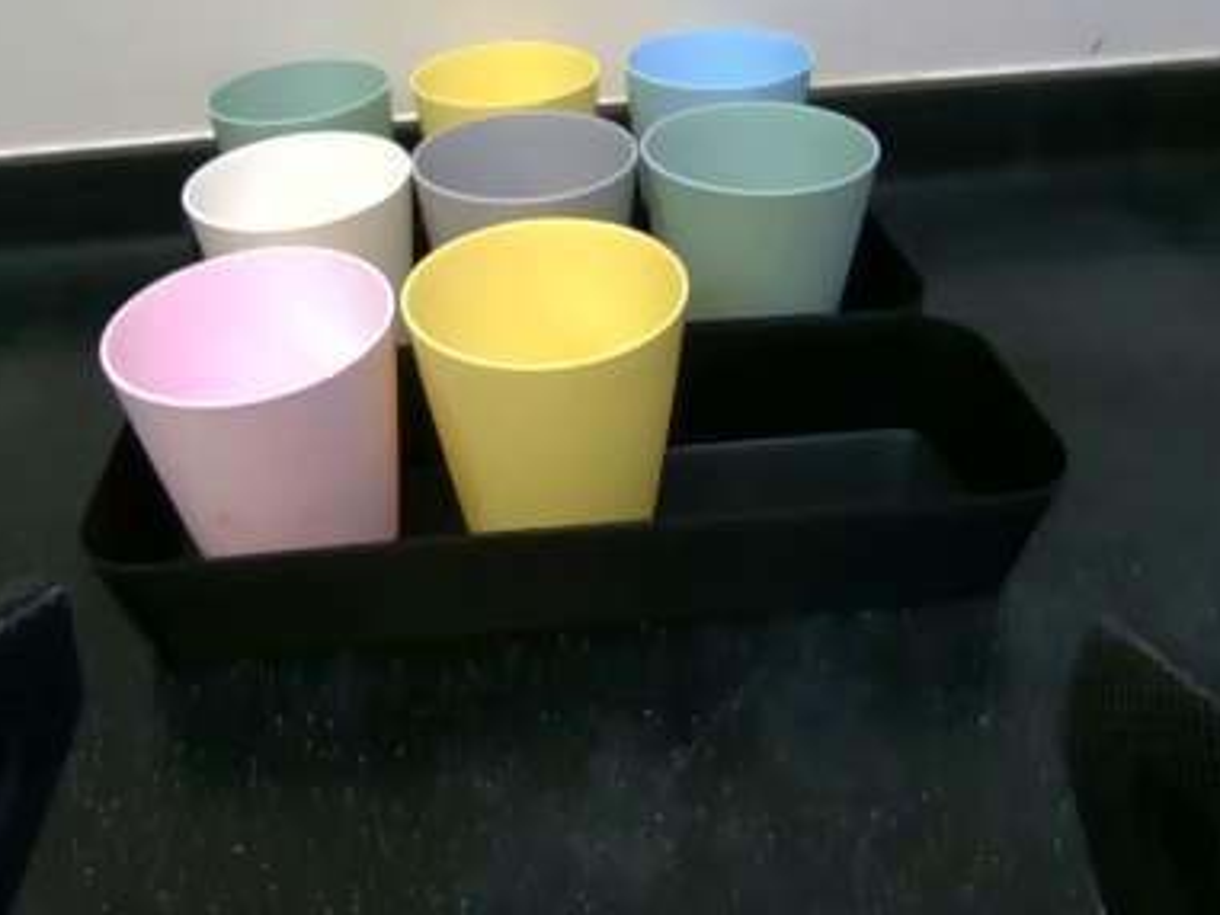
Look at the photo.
Prompt: Confirm or deny: the yellow cup at pixel [549, 295] is wider than 1.1 inches. Yes or no?
Response: yes

Prompt: Set the gripper width for the pink cup at pixel [251, 353]: how wide is it?
Response: 2.6 inches

Prompt: What's the depth to the yellow cup at pixel [549, 295]?
Response: 11.9 inches

